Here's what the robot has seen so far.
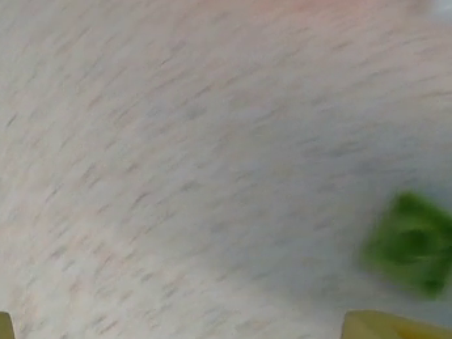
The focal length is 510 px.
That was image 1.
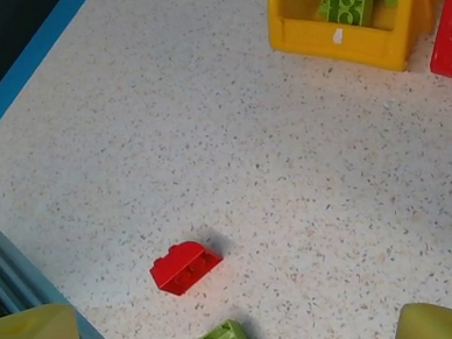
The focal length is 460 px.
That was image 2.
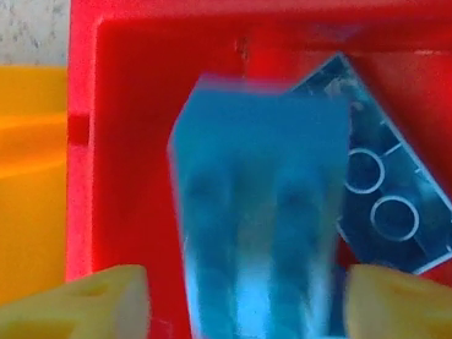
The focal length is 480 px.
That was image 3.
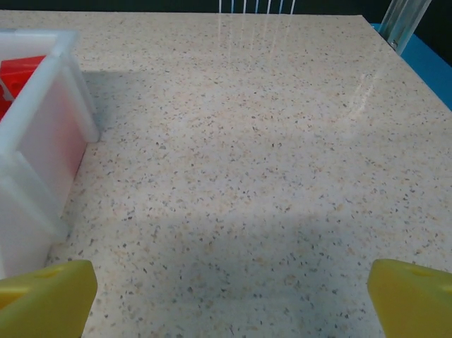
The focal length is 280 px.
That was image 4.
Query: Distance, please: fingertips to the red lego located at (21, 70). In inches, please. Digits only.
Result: 7.7
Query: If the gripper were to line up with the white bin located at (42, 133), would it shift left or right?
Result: left
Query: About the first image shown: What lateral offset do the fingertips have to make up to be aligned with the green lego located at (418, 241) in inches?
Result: right 3.7
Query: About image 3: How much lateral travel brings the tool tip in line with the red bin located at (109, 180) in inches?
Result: left 1.3
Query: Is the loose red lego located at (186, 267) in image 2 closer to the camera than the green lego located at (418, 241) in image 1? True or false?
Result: false
